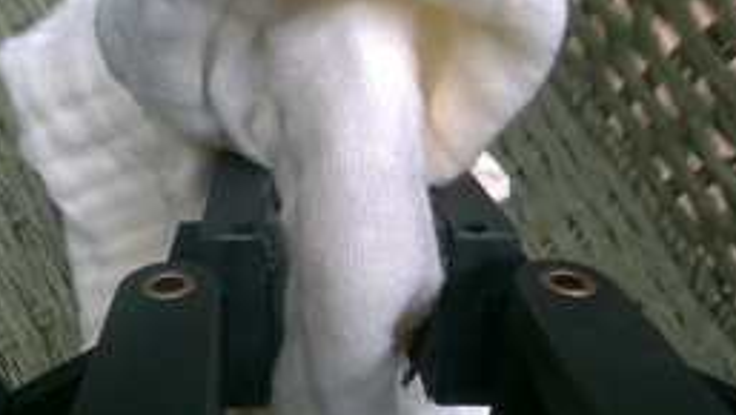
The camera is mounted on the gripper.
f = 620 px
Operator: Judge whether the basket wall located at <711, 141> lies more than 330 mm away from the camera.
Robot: no
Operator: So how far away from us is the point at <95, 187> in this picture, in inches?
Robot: The point at <95, 187> sits about 5.2 in away.
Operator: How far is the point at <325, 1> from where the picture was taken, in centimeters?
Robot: Somewhere near 8.7 cm.
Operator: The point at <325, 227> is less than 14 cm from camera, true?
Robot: yes
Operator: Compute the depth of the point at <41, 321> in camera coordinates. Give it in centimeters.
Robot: I'd say 13.4 cm.
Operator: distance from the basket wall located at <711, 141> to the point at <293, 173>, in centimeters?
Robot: Estimated: 11.2 cm.
